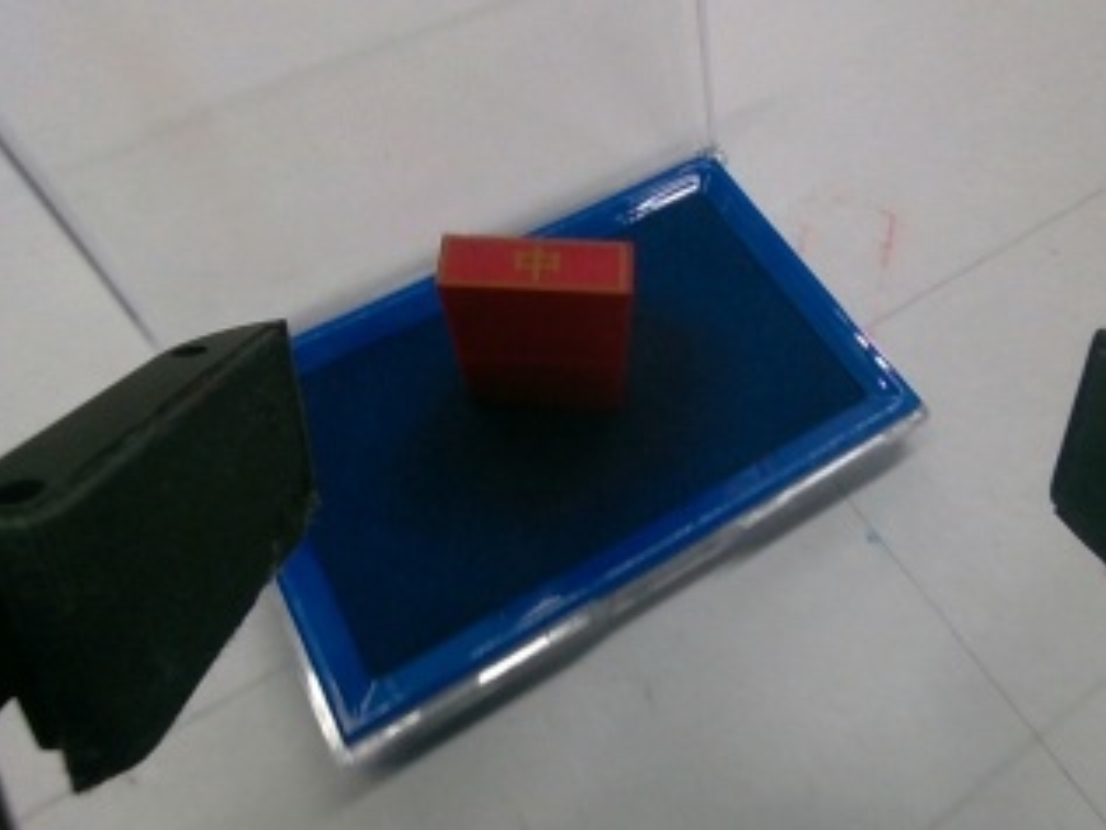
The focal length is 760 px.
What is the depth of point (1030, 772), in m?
0.148
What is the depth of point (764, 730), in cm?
15.0
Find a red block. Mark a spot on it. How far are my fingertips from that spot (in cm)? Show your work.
Where the fingertips would meet: pixel (663, 387), depth ≈ 10.8 cm
Red block: pixel (537, 320), depth ≈ 13.4 cm
Ahead = object depth - fingertip depth = 13.4 - 10.8 = 2.6 cm
Right of the fingertips ≈ -2.1 cm
Down from the fingertips ≈ -1.3 cm
Total distance = sqrt(ahead^2 + right^2 + down^2) = sqrt(2.6^2 + (-2.1)^2 + (-1.3)^2) = 3.6 cm
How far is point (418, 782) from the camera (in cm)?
14.3
